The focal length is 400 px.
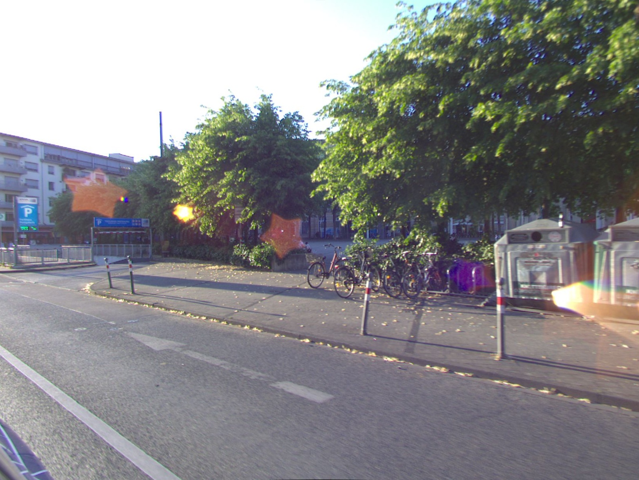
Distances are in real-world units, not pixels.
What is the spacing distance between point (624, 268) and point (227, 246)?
692 inches

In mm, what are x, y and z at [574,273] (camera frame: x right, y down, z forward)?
(4161, 531, 6459)

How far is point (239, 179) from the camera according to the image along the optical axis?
1672 cm

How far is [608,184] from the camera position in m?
8.90

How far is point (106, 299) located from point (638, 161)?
12.6 metres

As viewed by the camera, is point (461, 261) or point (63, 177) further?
point (63, 177)

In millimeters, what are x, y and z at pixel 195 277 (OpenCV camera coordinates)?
(-4648, 1367, 15026)

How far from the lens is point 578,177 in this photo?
7929 millimetres

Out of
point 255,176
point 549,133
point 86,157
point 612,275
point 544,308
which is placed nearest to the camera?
point 612,275

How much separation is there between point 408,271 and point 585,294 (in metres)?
3.46

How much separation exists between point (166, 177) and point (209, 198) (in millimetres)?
8937

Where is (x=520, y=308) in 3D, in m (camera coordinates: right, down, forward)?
(3.67, 1.22, 7.27)

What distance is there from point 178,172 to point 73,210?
96.8ft

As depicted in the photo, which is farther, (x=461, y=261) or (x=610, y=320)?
(x=461, y=261)

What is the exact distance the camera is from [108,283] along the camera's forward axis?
552 inches

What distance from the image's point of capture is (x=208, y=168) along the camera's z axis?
1783 cm

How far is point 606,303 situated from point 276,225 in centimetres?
1201

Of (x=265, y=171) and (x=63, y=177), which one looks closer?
(x=265, y=171)

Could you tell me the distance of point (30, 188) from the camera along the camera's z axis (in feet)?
224

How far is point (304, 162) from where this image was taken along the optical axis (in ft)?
55.4

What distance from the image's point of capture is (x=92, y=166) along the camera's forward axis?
79872 millimetres

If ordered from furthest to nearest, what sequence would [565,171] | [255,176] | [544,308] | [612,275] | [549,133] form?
[255,176]
[565,171]
[549,133]
[544,308]
[612,275]

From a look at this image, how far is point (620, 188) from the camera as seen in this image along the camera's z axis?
296 inches
